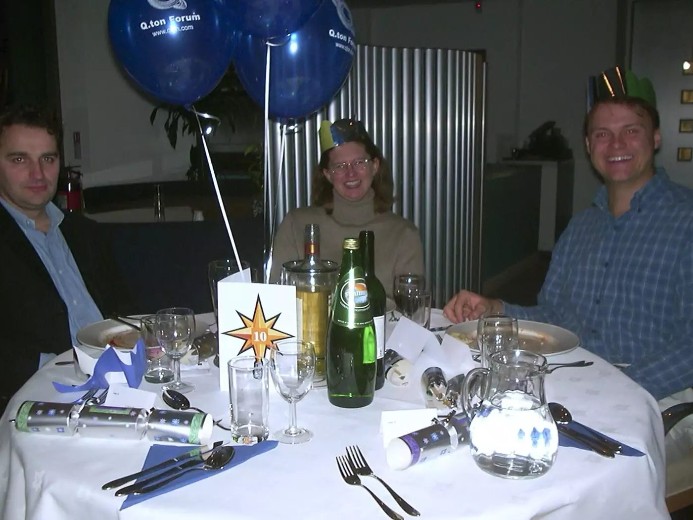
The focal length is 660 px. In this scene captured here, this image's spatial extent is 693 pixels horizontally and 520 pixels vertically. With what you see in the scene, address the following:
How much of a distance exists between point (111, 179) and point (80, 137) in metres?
0.36

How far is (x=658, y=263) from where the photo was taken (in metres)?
1.85

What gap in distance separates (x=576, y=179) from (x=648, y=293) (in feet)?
20.9

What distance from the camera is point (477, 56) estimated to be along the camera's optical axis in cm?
423

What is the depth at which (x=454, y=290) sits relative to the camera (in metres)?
4.51

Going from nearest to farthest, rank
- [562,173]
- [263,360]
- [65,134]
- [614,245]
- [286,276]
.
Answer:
[263,360] < [286,276] < [614,245] < [65,134] < [562,173]

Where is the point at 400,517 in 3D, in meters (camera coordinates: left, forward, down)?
(-0.07, 0.87, 0.34)

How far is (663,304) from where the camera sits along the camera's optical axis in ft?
6.08

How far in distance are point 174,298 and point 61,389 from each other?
160cm

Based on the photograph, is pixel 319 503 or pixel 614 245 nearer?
pixel 319 503

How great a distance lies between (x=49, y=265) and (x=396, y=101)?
7.95 feet

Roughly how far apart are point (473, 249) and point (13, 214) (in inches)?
124

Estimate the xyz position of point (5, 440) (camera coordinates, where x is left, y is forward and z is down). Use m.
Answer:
(0.64, 1.21, 0.34)

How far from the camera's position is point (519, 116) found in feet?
26.8

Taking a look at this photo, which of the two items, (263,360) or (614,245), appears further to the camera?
(614,245)

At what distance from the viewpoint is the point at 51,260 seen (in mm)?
2104

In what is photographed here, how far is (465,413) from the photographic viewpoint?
44.3 inches

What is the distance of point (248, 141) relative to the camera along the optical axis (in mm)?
5176

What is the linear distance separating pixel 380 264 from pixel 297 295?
1240 mm

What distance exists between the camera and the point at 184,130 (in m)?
4.94

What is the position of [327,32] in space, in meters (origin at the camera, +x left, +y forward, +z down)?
(0.05, 1.88, -0.65)

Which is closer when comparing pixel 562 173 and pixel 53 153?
pixel 53 153

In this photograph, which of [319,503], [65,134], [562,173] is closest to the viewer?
[319,503]
